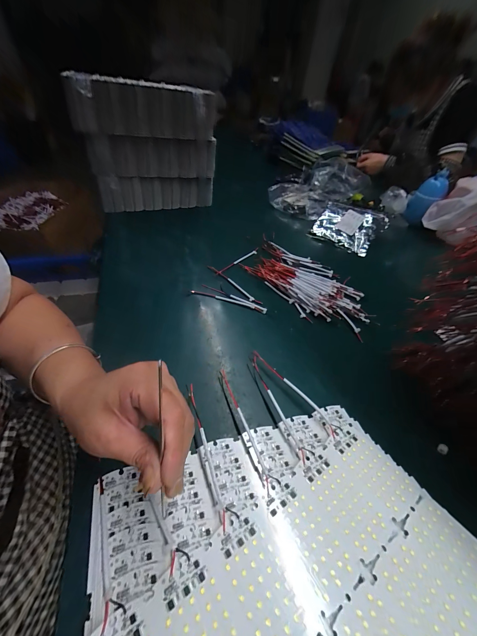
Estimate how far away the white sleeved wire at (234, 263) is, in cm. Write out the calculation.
Edges: (216, 273), (257, 251)
Physical size ≈ 10.2 cm
Size in the image = sqrt((257 - 216)^2 + (273 - 251)^2) = 47 px
Focal length ≈ 250 px
Distance = focal length * physical size / size in the image = 250 * 10.2 / 47 = 54.3 cm
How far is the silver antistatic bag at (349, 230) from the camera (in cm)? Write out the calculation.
Edges: (329, 203), (386, 229)
Physical size ≈ 17.3 cm
Size in the image = sqrt((386 - 329)^2 + (229 - 203)^2) = 63 px
Distance = focal length * physical size / size in the image = 250 * 17.3 / 63 = 68.7 cm
